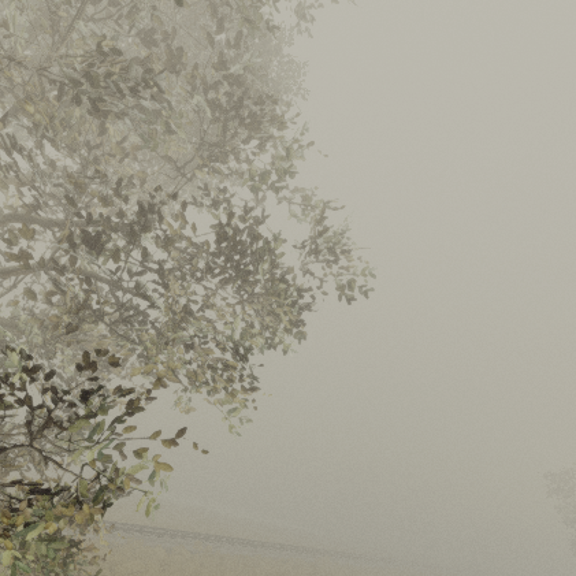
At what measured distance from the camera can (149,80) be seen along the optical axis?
614 cm

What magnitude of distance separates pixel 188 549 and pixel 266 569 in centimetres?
491

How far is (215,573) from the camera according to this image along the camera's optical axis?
2184 centimetres

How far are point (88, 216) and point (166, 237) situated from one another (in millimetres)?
1153

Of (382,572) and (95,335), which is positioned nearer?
(95,335)

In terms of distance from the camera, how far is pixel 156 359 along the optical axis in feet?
22.4

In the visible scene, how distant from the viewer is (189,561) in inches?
878

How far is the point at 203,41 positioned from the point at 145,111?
5.86 metres

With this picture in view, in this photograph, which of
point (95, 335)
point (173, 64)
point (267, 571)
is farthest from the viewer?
point (267, 571)

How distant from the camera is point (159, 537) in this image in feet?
84.5

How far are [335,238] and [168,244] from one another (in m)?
3.36

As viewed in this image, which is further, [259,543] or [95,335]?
[259,543]

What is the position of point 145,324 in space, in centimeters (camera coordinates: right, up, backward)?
(-280, -74, -844)

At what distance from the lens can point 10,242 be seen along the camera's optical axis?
6.48 metres

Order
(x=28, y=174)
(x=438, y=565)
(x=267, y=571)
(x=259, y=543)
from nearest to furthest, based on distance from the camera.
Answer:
1. (x=28, y=174)
2. (x=267, y=571)
3. (x=259, y=543)
4. (x=438, y=565)

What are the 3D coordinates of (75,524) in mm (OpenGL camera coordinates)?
(-5168, -5766, -10245)

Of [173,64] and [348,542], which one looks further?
[348,542]

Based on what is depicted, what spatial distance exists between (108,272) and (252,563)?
2734 cm

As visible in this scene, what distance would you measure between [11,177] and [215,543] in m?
27.6
